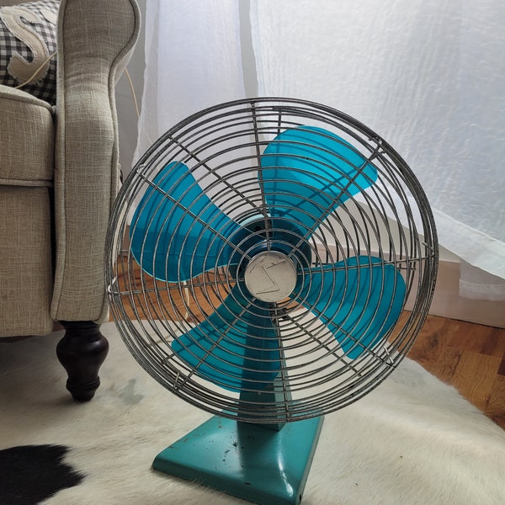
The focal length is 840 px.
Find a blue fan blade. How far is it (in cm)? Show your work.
Pixel: (178, 228)
Edges: (166, 166), (189, 278)
Size in pixels = sqrt((189 - 166)^2 + (278 - 166)^2) = 114 px
Physical size ≈ 12.6 cm
Depth = focal length * physical size / size in pixels = 840 * 12.6 / 114 = 92.8 cm
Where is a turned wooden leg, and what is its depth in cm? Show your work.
Pixel: (82, 357)
Edges: (81, 321), (83, 401)
Size in pixels = sqrt((83 - 81)^2 + (401 - 321)^2) = 80 px
Physical size ≈ 11.2 cm
Depth = focal length * physical size / size in pixels = 840 * 11.2 / 80 = 117.6 cm
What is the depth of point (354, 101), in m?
1.40
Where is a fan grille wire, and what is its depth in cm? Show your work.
Pixel: (326, 245)
Edges: (106, 268), (437, 250)
Size in pixels = sqrt((437 - 106)^2 + (268 - 250)^2) = 331 px
Physical size ≈ 36.8 cm
Depth = focal length * physical size / size in pixels = 840 * 36.8 / 331 = 93.4 cm
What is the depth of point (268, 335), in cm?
95.6
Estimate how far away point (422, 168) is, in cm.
133.9
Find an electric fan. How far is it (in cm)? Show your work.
Pixel: (268, 280)
Edges: (237, 496), (295, 102)
Size in pixels = sqrt((295 - 237)^2 + (496 - 102)^2) = 398 px
Physical size ≈ 43.9 cm
Depth = focal length * physical size / size in pixels = 840 * 43.9 / 398 = 92.7 cm
